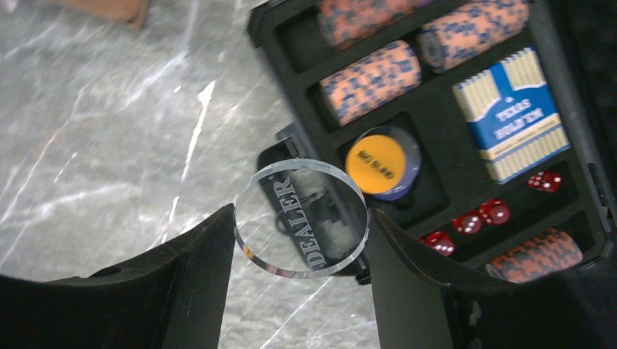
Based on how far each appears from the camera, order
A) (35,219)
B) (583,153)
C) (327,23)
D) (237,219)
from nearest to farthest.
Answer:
(237,219) → (327,23) → (583,153) → (35,219)

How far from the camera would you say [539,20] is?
0.808 ft

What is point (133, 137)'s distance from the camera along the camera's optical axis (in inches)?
11.56

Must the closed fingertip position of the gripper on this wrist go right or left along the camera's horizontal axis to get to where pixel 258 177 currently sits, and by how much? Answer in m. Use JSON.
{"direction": "left", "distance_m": 0.019}

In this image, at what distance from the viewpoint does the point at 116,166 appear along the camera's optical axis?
297mm

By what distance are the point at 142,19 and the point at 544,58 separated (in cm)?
34.0

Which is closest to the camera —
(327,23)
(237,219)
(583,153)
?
(237,219)

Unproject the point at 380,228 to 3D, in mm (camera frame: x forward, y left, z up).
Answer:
(114, -24, -20)

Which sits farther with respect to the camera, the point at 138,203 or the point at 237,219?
the point at 138,203

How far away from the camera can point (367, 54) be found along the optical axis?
0.243 metres

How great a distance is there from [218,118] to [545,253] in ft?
1.031

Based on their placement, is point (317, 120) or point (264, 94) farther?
point (264, 94)

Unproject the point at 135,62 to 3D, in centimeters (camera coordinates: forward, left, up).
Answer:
(28.3, 16.1, 10.0)

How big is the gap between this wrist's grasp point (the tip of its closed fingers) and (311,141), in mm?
111

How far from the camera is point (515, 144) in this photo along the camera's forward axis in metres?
0.254

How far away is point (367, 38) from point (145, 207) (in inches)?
10.01

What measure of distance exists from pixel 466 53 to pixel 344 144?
0.376ft

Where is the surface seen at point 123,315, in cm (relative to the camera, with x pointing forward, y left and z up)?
(5.9, 3.6, -2.7)

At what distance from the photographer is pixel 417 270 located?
0.075 meters

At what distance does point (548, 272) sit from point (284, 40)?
29.6cm

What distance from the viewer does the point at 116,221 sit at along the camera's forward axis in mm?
306

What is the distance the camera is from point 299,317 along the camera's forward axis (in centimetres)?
33.6

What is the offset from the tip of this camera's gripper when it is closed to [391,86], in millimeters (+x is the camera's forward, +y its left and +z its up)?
(85, -63, 83)

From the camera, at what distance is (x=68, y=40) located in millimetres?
276

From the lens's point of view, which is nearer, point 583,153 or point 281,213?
point 281,213

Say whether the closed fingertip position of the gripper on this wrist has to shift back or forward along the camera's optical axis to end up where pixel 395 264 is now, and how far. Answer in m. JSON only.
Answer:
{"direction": "back", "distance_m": 0.055}

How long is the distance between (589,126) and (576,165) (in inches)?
1.33
